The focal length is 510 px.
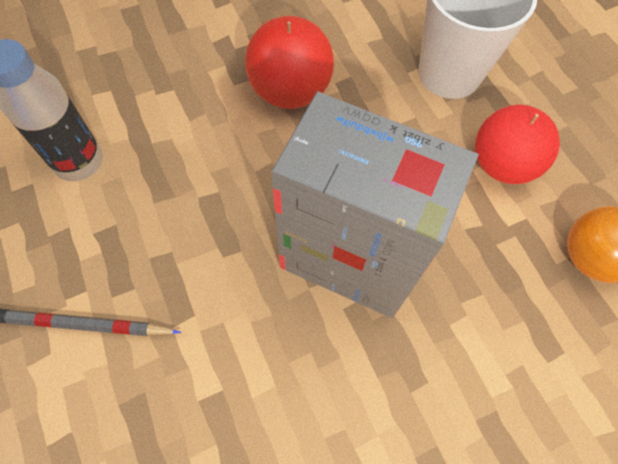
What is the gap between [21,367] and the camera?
15.07 inches

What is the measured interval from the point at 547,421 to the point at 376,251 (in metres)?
0.20

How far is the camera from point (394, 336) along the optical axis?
398mm

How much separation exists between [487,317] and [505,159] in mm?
127

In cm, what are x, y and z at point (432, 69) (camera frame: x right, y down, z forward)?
(11.2, -14.7, 46.7)

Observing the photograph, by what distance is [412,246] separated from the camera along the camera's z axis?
0.28 m

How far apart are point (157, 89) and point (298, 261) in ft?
0.76

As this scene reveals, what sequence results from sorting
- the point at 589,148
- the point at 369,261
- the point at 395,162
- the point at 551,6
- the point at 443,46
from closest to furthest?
the point at 395,162 → the point at 369,261 → the point at 443,46 → the point at 589,148 → the point at 551,6

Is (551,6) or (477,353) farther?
(551,6)

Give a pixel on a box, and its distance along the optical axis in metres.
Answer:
[365,202], 0.270 metres

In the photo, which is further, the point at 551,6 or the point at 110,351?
the point at 551,6

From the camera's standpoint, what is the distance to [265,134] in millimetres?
470

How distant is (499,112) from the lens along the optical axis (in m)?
0.42

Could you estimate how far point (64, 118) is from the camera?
1.265 ft

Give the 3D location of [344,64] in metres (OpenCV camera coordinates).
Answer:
(0.035, -0.164, 0.505)

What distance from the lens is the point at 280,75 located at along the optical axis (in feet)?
1.40

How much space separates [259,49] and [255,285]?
0.642 ft

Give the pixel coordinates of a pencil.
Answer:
[83, 323]

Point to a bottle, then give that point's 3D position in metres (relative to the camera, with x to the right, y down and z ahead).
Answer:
(45, 115), at (-0.189, -0.084, 0.370)

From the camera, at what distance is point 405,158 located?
11.06 inches
